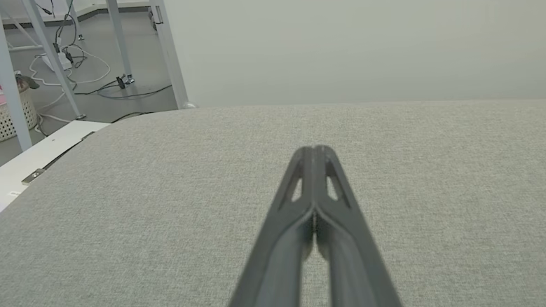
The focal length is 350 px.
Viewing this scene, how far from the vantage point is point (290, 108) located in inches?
18.62

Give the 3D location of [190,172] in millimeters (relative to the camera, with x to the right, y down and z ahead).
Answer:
(-84, 19, 363)

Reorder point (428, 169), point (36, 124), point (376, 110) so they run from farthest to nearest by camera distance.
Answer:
point (36, 124) > point (376, 110) > point (428, 169)

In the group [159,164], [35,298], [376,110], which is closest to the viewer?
[35,298]

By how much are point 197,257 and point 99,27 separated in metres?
3.018

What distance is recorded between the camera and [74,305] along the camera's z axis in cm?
25.6

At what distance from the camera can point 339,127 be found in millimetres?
402

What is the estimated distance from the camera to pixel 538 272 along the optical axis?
21.9cm

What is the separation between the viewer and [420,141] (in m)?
0.355

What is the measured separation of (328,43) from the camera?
65.3 centimetres

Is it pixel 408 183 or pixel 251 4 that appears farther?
pixel 251 4

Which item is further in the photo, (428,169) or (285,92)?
(285,92)

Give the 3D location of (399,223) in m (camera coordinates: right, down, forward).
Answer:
(0.101, 0.056, 0.267)

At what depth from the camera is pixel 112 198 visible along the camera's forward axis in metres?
0.349

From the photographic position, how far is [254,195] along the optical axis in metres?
0.318

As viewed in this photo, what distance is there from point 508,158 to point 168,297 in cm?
32.4

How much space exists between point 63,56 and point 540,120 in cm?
224.2

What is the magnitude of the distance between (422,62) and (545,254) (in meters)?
0.491

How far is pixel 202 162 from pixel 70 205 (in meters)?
0.134

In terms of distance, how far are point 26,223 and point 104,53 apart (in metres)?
2.067

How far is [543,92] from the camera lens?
2.053 ft

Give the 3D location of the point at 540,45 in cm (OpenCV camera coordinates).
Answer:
(49.6, -20.1, 57.7)
